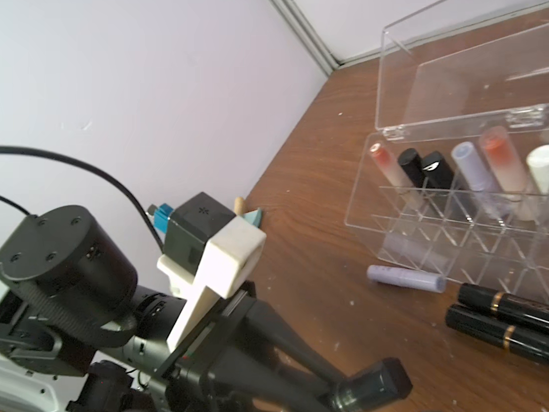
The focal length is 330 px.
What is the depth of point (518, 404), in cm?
23.7
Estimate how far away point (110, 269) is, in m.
0.218
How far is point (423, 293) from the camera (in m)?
0.336
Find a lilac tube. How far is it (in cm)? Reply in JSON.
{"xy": [405, 278], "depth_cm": 34.1}
